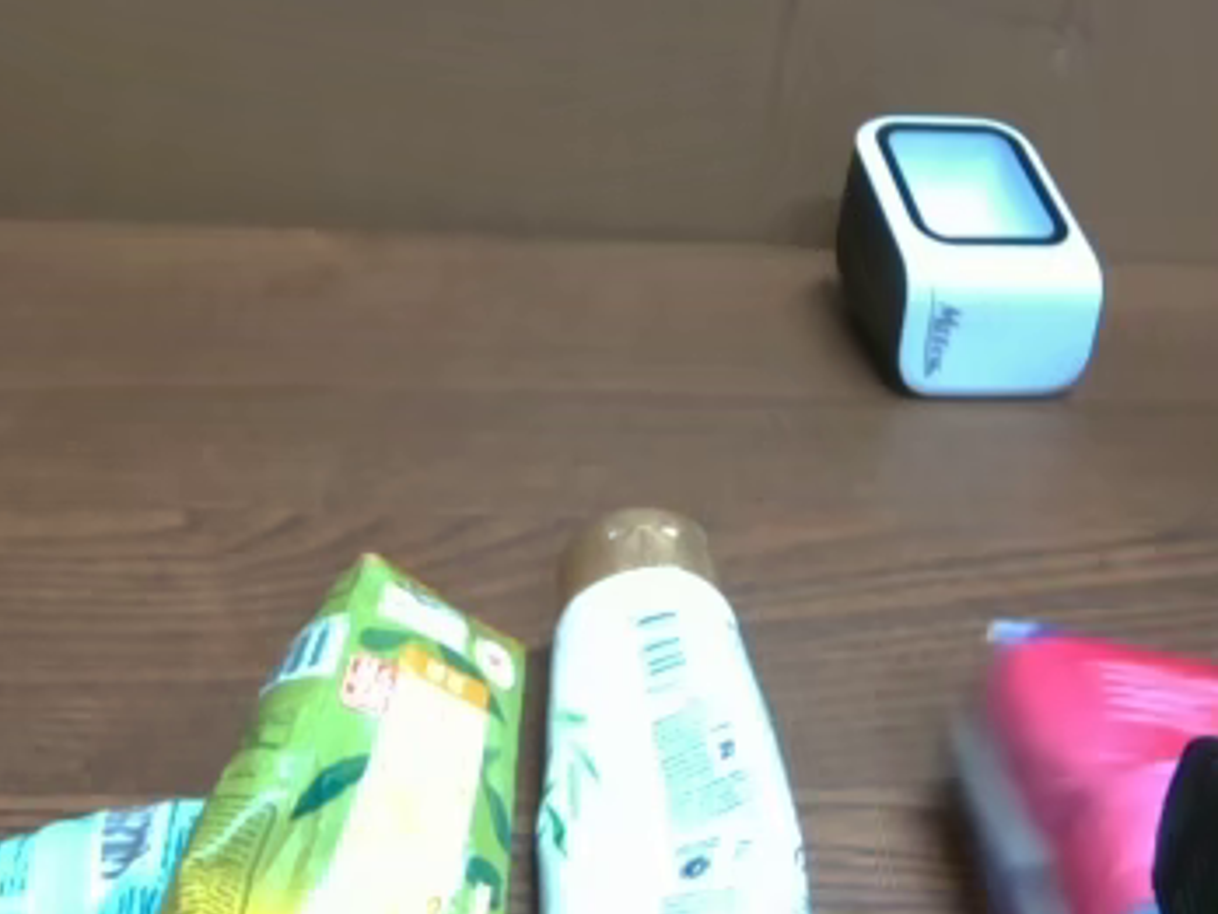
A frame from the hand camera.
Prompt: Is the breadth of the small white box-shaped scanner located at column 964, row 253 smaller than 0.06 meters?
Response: no

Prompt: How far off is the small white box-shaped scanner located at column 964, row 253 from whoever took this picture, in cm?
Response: 47.9 centimeters

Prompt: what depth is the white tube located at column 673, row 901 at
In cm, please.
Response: 23.4 centimeters

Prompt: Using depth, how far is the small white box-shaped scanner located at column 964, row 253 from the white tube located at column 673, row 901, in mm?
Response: 332 millimeters

